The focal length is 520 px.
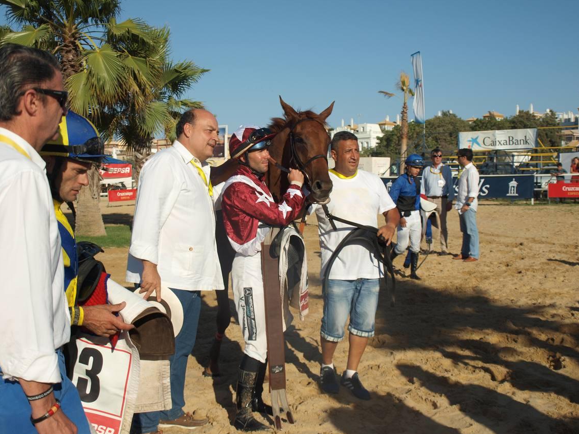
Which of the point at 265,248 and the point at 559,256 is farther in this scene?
the point at 559,256

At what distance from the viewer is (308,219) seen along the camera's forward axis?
707 inches

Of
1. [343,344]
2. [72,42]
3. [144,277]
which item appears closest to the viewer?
[144,277]

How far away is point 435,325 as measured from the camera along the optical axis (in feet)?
20.6

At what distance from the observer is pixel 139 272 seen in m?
3.41

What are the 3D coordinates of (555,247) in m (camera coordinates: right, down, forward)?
(5.67, 0.66, 11.07)

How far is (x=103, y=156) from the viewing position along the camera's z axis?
224cm

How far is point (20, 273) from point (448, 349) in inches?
188

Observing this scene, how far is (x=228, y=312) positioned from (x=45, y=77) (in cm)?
345

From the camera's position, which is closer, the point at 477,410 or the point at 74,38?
the point at 477,410

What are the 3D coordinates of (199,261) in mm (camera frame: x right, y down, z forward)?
(-610, 303, 3533)

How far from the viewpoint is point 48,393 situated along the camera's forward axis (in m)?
1.59

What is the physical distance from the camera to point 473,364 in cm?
500

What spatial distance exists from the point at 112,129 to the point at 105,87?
2.14 meters

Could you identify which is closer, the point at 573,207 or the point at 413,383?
the point at 413,383

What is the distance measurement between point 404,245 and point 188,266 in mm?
5084

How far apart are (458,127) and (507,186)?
165 ft

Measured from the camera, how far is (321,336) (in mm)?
4487

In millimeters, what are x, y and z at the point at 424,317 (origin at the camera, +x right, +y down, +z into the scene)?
(1725, 1281, 6621)

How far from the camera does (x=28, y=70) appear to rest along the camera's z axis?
1.64m

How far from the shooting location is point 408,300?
296 inches

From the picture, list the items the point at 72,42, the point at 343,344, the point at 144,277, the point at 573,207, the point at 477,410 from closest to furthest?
the point at 144,277 < the point at 477,410 < the point at 343,344 < the point at 72,42 < the point at 573,207

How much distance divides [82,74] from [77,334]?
35.5 feet
